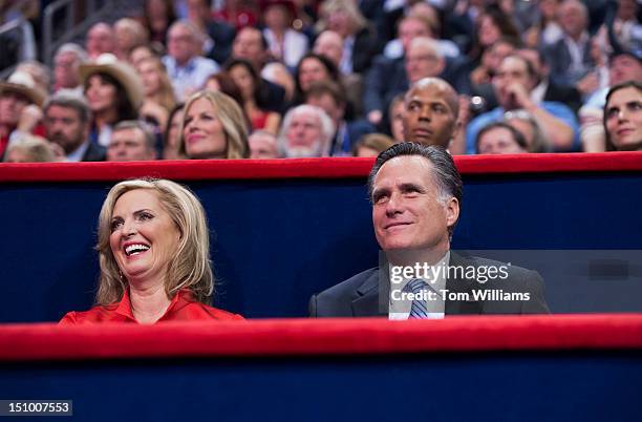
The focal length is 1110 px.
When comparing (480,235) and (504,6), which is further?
(504,6)

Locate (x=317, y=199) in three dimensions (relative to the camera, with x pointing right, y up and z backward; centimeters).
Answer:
(-1, 3, -292)

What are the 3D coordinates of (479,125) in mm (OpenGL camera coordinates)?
(710, 382, -4953)

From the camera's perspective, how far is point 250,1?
7.71 metres

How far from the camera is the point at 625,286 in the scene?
264 centimetres

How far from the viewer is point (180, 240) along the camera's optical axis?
275 centimetres

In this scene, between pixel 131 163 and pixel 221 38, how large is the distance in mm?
4519

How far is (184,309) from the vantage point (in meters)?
2.68

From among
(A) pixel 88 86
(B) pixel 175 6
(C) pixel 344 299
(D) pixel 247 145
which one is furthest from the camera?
(B) pixel 175 6

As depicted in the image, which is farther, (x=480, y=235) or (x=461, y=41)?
(x=461, y=41)

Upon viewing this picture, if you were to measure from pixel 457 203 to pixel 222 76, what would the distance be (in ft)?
8.70

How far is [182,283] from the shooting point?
2.73 meters

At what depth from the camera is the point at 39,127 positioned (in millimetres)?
5324

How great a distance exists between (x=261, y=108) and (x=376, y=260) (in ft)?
9.54

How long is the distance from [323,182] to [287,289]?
297mm

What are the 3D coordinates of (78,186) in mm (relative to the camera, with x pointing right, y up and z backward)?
(-649, 66, -2963)

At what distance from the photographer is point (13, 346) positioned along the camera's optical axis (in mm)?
1567

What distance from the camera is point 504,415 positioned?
1621 millimetres

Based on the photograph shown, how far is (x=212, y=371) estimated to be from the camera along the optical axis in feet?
5.26

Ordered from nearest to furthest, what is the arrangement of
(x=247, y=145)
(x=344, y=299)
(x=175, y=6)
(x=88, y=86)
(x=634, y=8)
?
(x=344, y=299)
(x=247, y=145)
(x=88, y=86)
(x=634, y=8)
(x=175, y=6)

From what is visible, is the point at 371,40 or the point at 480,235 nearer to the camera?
the point at 480,235

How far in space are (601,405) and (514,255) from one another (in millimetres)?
1223

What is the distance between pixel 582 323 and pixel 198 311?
1.29m
